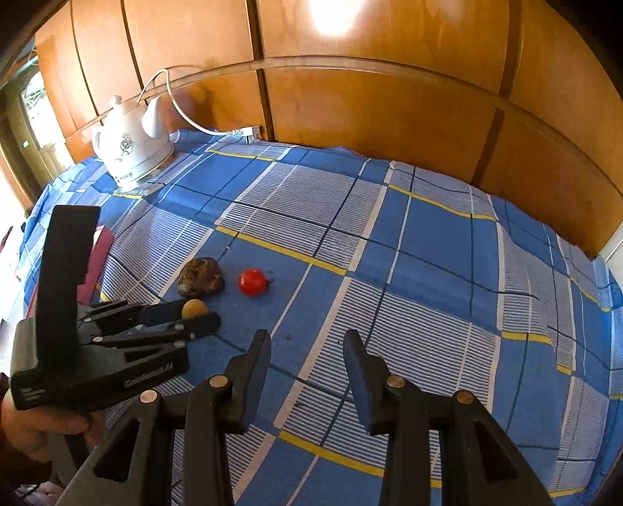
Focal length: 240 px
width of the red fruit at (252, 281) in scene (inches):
1.0
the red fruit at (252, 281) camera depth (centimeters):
21.3
